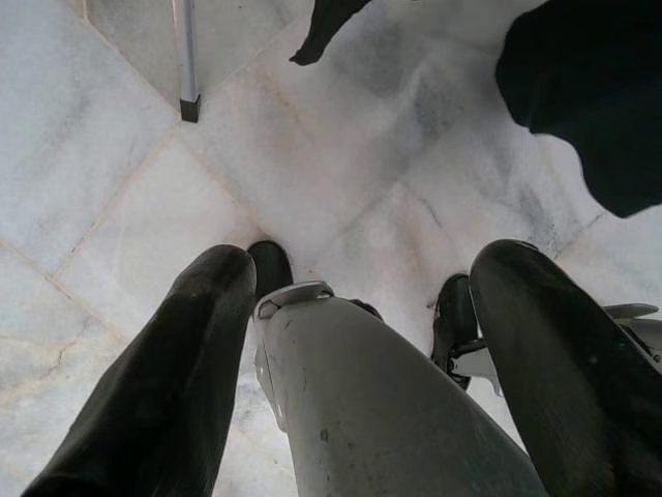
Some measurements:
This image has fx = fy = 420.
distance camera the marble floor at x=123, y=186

around 58.7 centimeters

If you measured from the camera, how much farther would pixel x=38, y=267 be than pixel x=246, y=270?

around 48.2 centimeters

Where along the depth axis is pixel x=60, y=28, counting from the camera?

around 55.8 centimeters

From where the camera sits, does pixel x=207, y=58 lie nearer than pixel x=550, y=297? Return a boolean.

false

